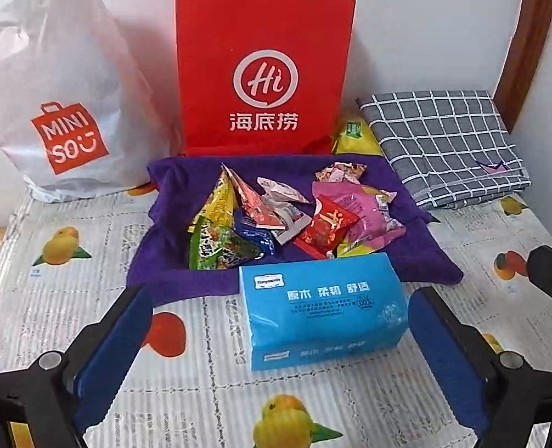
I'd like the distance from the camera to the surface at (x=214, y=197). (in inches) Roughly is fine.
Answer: 16 inches
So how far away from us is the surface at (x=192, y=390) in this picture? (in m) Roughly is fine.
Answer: 0.28 meters
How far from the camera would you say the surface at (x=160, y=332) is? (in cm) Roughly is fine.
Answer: 32 centimeters
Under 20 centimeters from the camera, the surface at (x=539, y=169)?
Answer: no
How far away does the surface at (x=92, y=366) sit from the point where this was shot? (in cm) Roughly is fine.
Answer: 7 centimeters
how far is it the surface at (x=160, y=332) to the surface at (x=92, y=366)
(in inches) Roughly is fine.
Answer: 11 inches
